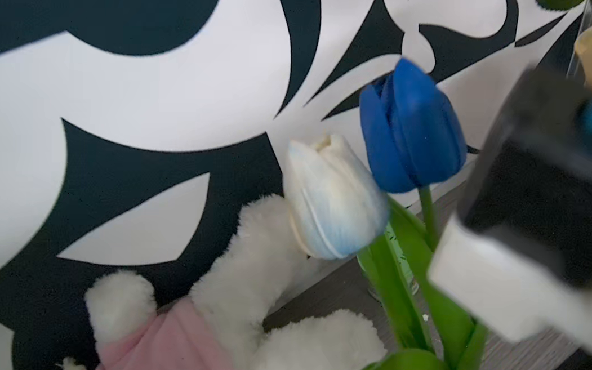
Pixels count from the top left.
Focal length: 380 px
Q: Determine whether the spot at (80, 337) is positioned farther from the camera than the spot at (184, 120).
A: Yes.
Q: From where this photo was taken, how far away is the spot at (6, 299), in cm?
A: 31.2
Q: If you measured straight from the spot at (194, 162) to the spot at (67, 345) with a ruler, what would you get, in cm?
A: 18.2
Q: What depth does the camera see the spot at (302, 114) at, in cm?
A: 35.1
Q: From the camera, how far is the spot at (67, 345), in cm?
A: 35.3
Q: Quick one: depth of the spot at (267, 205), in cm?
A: 33.2
